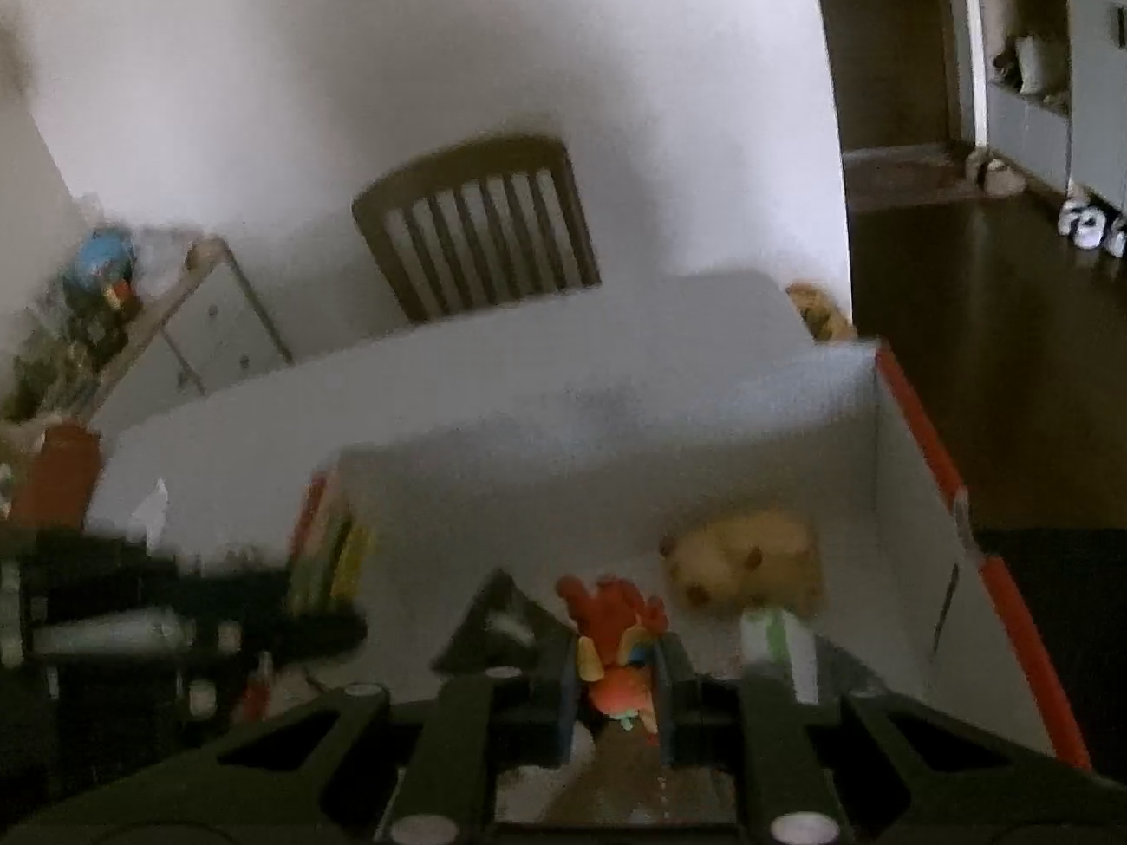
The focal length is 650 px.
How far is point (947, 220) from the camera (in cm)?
200.3
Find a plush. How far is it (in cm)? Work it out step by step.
Pixel: (758, 558)
Endpoints: (663, 562), (819, 562)
Size in the image = 819 - 663 = 156 px
Real size ≈ 7.3 cm
Distance = focal length · real size / size in the image = 650 · 7.3 / 156 = 30.4 cm
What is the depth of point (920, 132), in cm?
238.6
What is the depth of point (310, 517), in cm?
28.4
